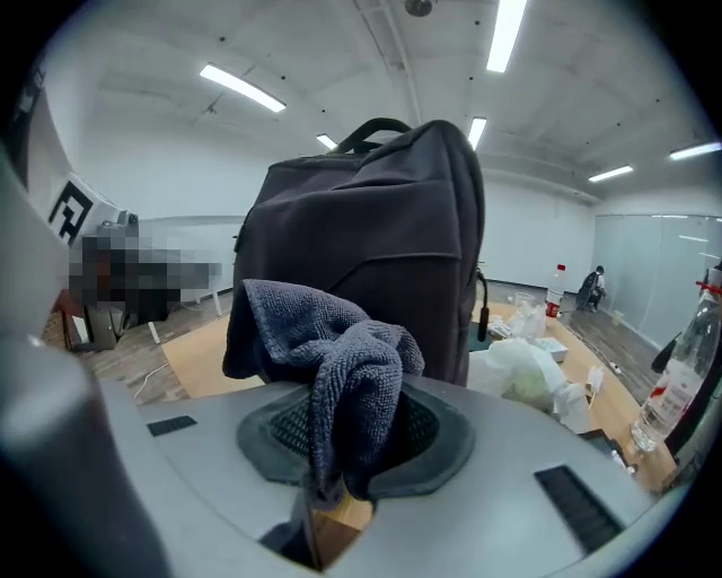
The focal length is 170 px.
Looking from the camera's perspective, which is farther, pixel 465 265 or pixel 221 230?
pixel 221 230

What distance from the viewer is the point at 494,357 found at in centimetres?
24.1

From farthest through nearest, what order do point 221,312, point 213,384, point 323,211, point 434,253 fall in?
point 221,312, point 213,384, point 323,211, point 434,253

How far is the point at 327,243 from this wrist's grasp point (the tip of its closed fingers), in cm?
8.8

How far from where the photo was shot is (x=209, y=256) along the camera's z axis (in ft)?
8.063

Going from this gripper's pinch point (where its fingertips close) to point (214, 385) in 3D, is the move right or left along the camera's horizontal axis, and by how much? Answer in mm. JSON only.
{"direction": "left", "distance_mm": 282}

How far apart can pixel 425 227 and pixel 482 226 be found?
0.056 metres

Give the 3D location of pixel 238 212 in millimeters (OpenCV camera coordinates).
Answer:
(-2325, -1433, 2770)

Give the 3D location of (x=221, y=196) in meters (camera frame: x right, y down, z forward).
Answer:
(-2.453, -1.609, 2.369)

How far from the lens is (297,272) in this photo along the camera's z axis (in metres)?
0.133

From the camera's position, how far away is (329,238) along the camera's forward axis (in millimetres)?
122

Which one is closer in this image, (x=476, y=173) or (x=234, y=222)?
(x=476, y=173)

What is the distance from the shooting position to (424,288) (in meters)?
0.099

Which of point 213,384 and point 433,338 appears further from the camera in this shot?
point 213,384

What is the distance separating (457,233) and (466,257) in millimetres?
20

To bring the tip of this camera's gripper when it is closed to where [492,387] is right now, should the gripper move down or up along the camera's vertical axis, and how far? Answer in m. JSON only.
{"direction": "down", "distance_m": 0.122}

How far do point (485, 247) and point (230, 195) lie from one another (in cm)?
576.3

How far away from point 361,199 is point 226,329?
56.2 centimetres

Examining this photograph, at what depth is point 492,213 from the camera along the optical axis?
11.116ft

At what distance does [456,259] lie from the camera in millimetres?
94

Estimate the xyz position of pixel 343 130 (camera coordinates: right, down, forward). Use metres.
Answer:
(-0.316, -3.376, 2.919)

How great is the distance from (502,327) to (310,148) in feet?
15.708

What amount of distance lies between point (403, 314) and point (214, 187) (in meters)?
3.717

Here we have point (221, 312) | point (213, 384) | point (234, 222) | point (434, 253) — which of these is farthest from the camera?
point (234, 222)

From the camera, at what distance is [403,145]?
15.7 cm

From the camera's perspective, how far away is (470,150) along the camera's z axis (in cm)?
10.9

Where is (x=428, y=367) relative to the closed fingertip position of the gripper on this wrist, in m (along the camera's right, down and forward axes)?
(0.058, 0.006, 0.005)
